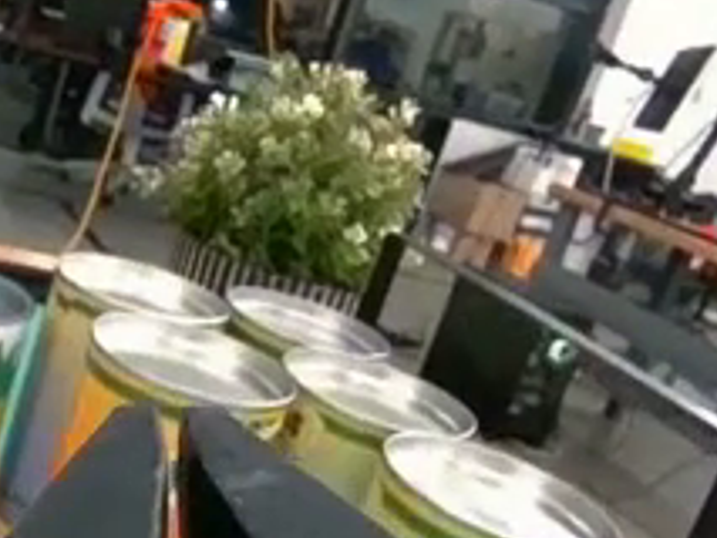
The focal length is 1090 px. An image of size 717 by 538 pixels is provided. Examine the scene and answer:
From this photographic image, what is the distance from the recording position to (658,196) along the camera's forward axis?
4275 millimetres

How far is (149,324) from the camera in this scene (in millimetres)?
349

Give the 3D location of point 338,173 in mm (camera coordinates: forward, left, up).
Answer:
(621, 14, 52)

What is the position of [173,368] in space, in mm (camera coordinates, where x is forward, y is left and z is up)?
(319, 54, -29)

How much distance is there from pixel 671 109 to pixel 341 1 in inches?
59.32

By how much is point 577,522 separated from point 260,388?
0.095m

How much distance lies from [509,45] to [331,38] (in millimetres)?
850

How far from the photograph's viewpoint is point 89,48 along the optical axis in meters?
4.506

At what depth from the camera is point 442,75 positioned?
537.8 centimetres

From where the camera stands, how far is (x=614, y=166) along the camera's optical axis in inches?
171.79

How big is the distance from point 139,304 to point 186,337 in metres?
0.033

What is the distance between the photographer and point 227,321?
0.393 m

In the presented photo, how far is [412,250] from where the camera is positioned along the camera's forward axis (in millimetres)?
659

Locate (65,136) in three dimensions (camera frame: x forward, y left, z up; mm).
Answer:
(4639, 1257, 577)

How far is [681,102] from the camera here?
4.574 m

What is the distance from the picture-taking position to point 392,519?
30.8 centimetres

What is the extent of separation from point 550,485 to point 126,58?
4475mm
